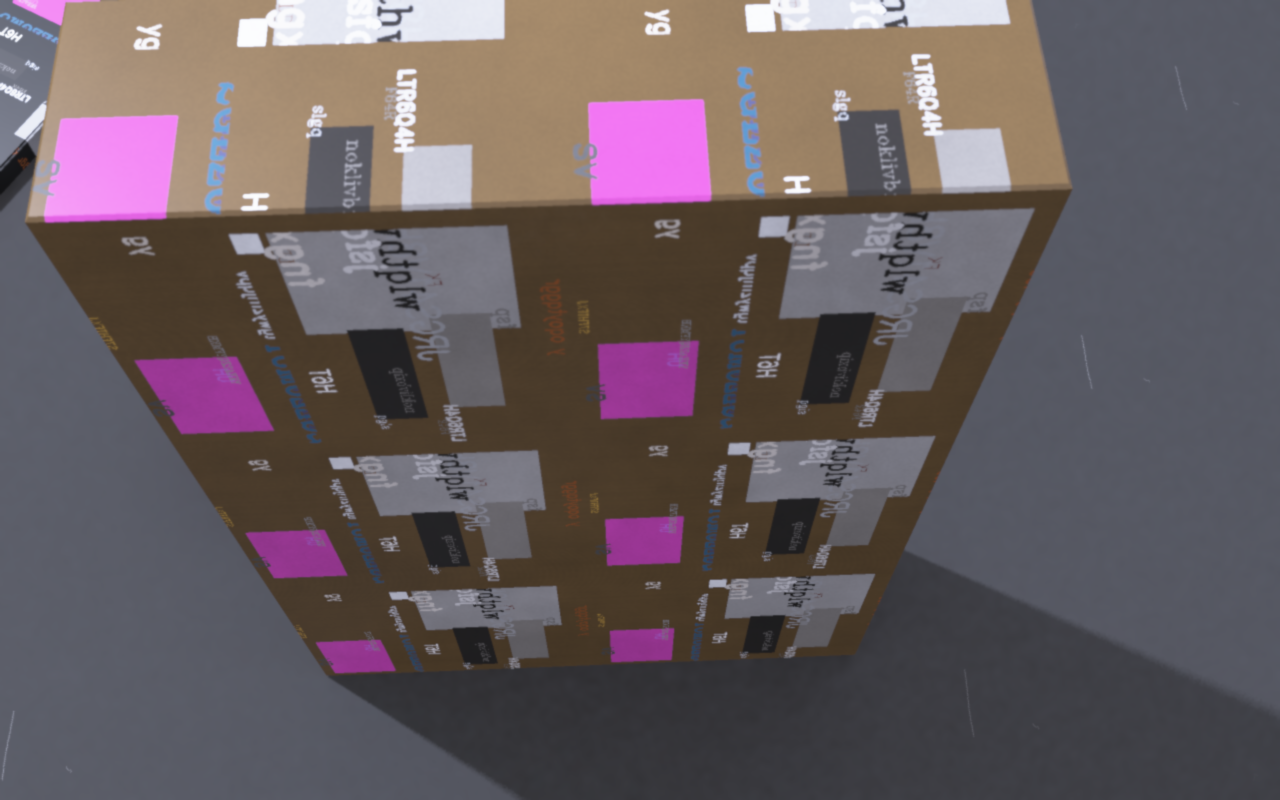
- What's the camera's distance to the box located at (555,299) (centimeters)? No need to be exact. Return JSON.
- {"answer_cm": 30}
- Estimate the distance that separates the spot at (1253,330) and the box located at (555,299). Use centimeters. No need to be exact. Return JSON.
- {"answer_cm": 41}
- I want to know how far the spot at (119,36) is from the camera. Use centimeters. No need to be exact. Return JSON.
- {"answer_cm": 29}
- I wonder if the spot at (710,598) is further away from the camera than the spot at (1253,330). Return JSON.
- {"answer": false}
